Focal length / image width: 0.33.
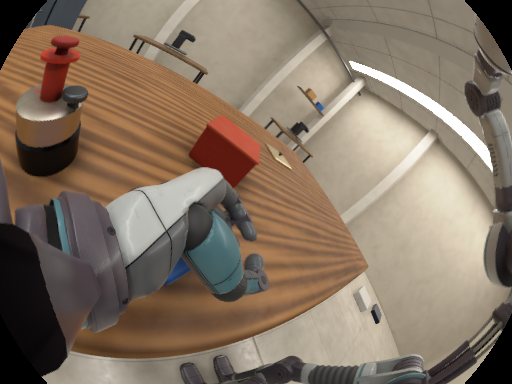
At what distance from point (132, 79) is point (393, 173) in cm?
519.5

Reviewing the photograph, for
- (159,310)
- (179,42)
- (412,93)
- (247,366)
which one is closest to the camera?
(159,310)

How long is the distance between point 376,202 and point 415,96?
3.20 meters

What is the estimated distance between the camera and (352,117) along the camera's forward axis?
5070 mm

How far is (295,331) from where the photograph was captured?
1.09 meters

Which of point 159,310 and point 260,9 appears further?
point 260,9

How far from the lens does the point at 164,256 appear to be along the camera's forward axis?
6.7cm

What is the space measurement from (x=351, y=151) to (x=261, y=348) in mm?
5629

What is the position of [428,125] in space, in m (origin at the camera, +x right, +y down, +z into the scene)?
(4.949, -1.908, 2.816)

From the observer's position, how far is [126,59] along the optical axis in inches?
17.45

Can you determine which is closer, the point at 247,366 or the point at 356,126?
the point at 247,366

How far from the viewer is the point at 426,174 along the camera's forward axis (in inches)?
115.83

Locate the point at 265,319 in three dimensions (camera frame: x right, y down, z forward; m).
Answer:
(0.014, 0.189, 0.204)

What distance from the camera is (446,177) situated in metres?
2.45

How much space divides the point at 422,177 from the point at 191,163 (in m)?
5.36

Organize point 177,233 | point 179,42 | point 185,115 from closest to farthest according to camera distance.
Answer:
point 177,233 < point 185,115 < point 179,42

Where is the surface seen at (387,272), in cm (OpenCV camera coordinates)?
(339.8, 208.0, 314.3)

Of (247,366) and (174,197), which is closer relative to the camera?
(174,197)

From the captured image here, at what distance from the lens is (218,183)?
0.14 metres

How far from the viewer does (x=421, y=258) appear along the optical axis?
2.57 metres

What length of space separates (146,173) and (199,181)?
185 millimetres

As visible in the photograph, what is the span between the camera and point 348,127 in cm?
512.4

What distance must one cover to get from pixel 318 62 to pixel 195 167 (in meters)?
6.24
